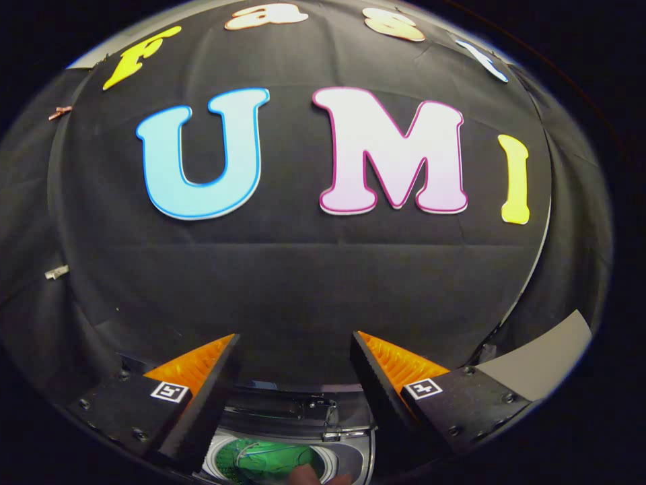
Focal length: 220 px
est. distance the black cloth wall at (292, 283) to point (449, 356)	0.660 meters.
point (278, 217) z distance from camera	0.429 meters.
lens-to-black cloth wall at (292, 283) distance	0.471 meters.
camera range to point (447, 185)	0.425 meters.
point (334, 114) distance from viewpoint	0.373 meters.
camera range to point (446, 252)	0.472 meters.
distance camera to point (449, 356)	0.598 meters.
